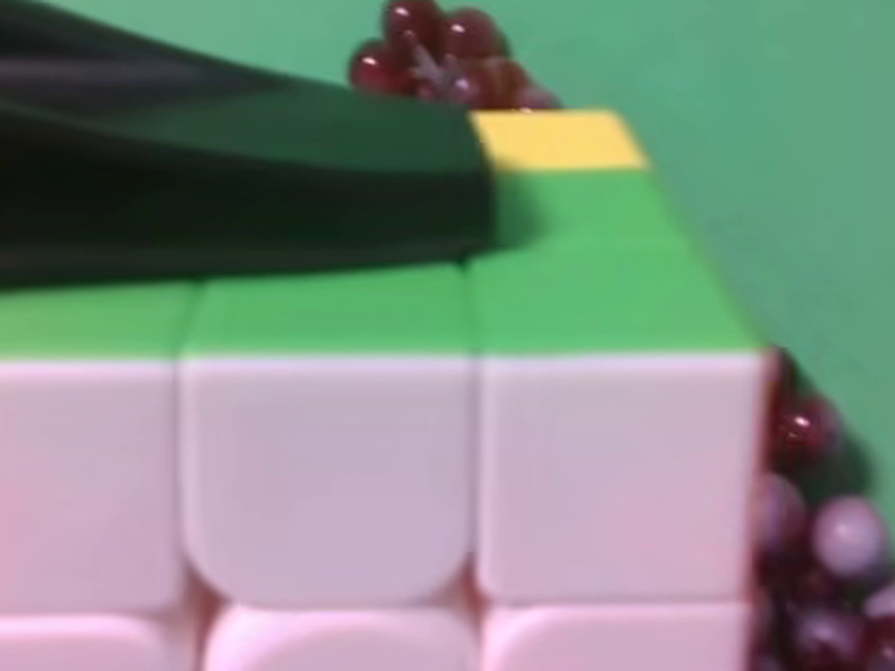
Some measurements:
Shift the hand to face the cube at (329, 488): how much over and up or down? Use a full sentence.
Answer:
To point right at the cube at (329, 488), I need to shift 0.5 inches left and 0.9 inches up.
